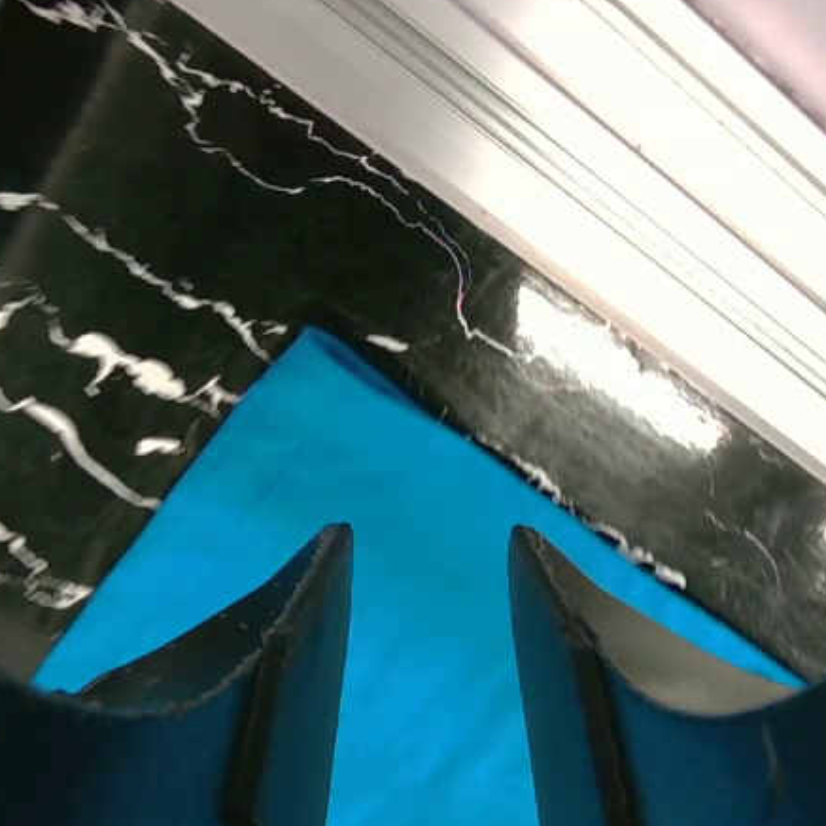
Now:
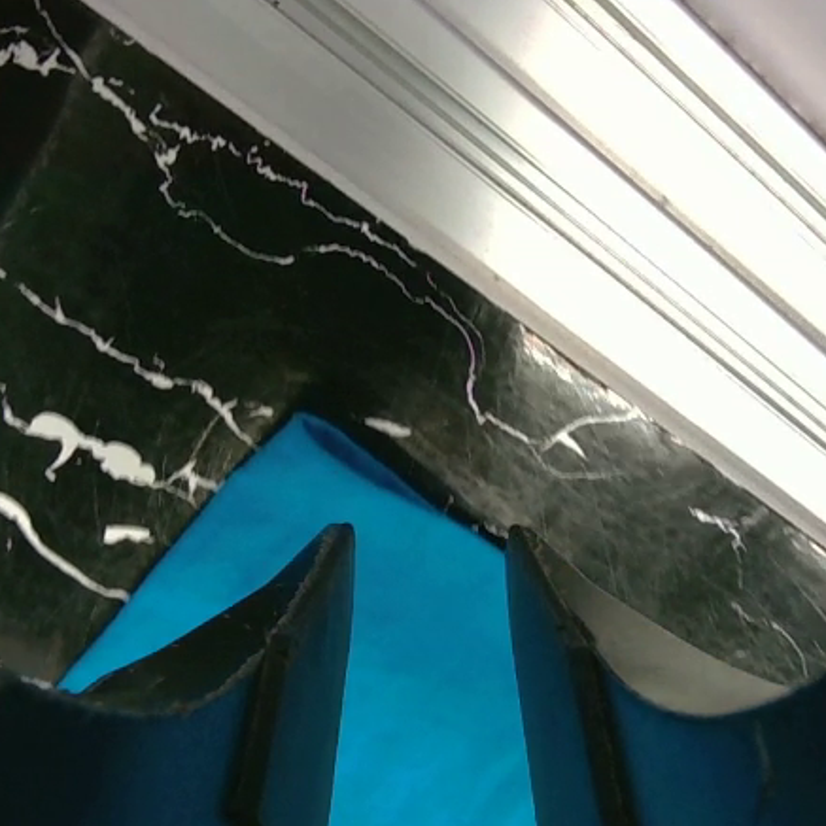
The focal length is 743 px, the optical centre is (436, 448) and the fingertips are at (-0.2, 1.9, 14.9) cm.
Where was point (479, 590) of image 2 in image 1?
[473, 496]
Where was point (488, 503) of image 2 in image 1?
[478, 414]
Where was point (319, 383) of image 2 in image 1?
[326, 303]
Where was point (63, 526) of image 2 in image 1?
[103, 439]
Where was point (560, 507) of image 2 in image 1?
[543, 417]
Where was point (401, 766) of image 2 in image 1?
[403, 671]
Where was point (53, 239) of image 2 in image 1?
[97, 174]
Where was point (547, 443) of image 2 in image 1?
[529, 357]
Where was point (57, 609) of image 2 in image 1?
[98, 517]
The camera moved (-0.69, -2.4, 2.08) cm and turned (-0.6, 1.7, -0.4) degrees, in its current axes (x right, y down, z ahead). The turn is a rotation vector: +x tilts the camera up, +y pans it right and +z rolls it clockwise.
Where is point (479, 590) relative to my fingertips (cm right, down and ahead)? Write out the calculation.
Same point in image 1: (473, 496)
Lens distortion: small
Corrected for the turn = (473, 496) rotated by (0.6, -1.7, 0.4) degrees = (451, 488)
Shift in y = 488 - 590 = -102 px
Pixels from centre = 488 - 448 = 40 px
Depth = (focal length * move down - pixels from centre * move ahead) / shift = (743 * (-2.4) - 40 * 2.08) / (-102) = (-1783.2 - 83.2) / (-102) = -1866.4 / (-102) = 18.3 cm
Right of the camera = (x - centre x) * depth / focal length = (479 - 436) * 18.3 / 743 = 1.1 cm
Down from the camera = (y - centre y) * depth / focal length = (590 - 448) * 18.3 / 743 = 3.5 cm
Offset = (right, down, depth) - fingertips = (1.1, 3.5, 18.3) - (-0.2, 1.9, 14.9) = (1.3, 1.6, 3.4) cm
Between the fingers? no
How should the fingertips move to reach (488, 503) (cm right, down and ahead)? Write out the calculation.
Same point in image 1: (478, 414)
Lens distortion: small
Corrected for the turn = (478, 414) rotated by (0.6, -1.7, 0.4) degrees = (456, 406)
Shift in y = 406 - 503 = -97 px
Pixels from centre = 406 - 448 = -42 px
Depth = (focal length * move down - pixels from centre * move ahead) / shift = (743 * (-2.4) - (-42) * 2.08) / (-97) = (-1783.2 - (-87.36)) / (-97) = -1695.84 / (-97) = 17.5 cm
Right of the camera = (x - centre x) * depth / focal length = (488 - 436) * 17.5 / 743 = 1.2 cm
Down from the camera = (y - centre y) * depth / focal length = (503 - 448) * 17.5 / 743 = 1.3 cm
Offset = (right, down, depth) - fingertips = (1.2, 1.3, 17.5) - (-0.2, 1.9, 14.9) = (1.4, -0.6, 2.6) cm
Between the fingers? no
